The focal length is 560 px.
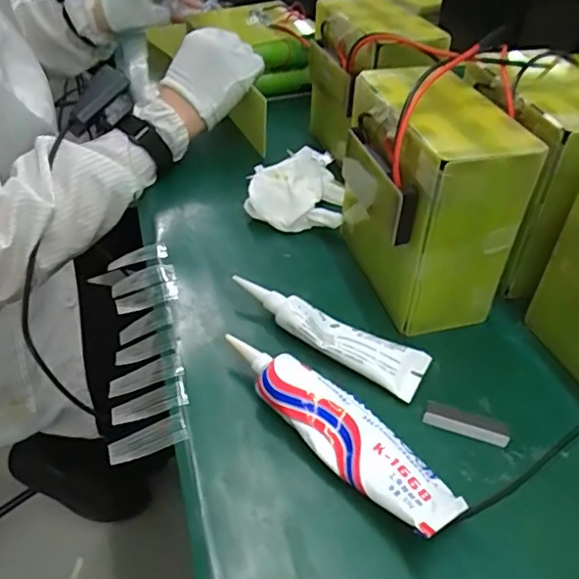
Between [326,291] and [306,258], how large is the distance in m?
0.045

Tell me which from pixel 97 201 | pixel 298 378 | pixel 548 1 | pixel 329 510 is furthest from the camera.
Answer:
pixel 548 1

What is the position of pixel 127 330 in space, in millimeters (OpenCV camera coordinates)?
(-124, 31, 431)

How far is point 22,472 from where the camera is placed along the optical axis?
3.156 feet

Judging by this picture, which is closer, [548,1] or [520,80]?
[520,80]

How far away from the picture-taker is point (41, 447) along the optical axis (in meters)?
0.946

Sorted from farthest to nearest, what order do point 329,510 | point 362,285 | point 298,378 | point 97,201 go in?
point 97,201 > point 362,285 > point 298,378 > point 329,510

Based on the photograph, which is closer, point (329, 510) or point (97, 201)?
point (329, 510)

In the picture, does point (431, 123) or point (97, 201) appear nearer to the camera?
point (431, 123)

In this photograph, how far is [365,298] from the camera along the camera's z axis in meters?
0.459

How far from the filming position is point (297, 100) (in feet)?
2.375

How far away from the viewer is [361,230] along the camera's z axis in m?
0.490

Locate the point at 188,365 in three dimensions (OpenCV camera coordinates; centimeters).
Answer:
(-7.2, 5.4, 39.6)

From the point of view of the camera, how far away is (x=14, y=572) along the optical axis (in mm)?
1013

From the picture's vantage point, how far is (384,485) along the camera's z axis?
0.984ft

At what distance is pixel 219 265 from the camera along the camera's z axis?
470 millimetres

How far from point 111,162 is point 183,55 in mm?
158

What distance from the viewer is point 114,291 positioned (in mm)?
462

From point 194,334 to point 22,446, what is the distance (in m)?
0.674

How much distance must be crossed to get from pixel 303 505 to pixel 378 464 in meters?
0.049

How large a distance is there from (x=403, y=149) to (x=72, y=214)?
31.7cm

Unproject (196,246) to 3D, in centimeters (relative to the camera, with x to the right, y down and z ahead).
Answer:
(-8.1, -3.7, 48.8)

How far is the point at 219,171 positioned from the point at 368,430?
1.274 feet
